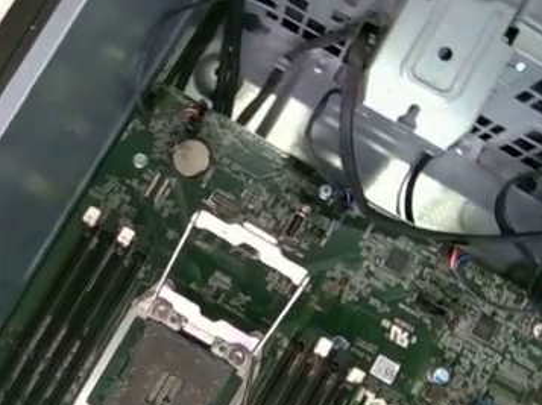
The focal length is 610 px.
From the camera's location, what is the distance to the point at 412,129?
259 millimetres

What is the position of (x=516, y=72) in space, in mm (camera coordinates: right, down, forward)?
(106, -56, 284)

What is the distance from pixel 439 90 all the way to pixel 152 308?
16.9 cm

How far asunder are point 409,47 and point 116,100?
13.6 cm

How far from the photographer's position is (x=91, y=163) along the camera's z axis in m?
0.31

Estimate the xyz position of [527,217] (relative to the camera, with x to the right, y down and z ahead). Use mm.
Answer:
(144, 10, 362)

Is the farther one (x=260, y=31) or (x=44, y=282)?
(x=260, y=31)

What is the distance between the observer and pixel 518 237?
321 mm

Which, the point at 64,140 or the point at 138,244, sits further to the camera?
the point at 138,244

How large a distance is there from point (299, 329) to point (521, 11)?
0.18 meters

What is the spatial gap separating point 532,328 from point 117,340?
0.22 metres

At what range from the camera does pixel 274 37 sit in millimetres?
364

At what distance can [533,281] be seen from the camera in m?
0.33

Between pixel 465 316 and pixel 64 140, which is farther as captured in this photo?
pixel 465 316

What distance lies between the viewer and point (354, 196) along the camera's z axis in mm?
307

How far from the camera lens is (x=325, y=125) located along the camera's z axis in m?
0.35

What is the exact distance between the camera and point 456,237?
32.8 cm
